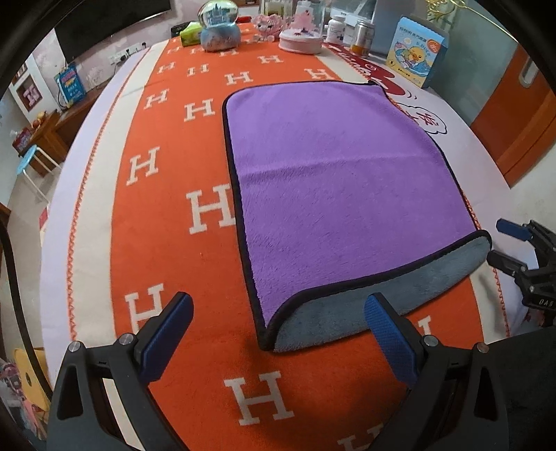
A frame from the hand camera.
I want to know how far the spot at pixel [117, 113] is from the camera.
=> 10.6 inches
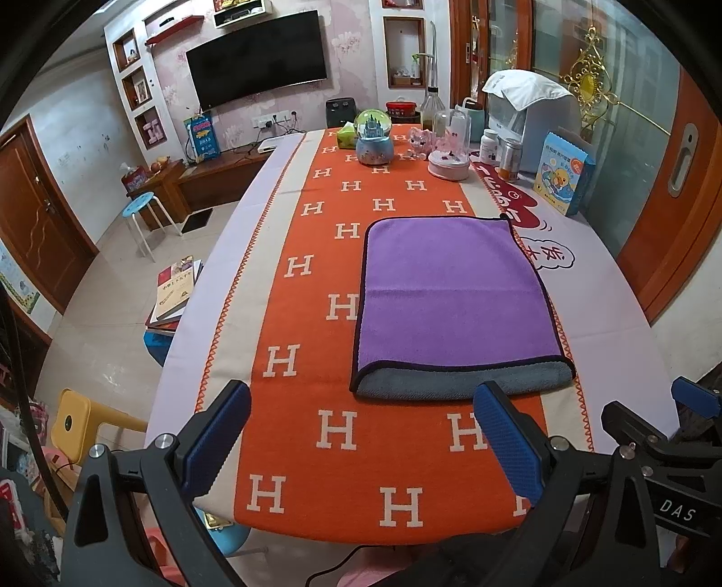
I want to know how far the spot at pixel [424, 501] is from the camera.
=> 9.3 inches
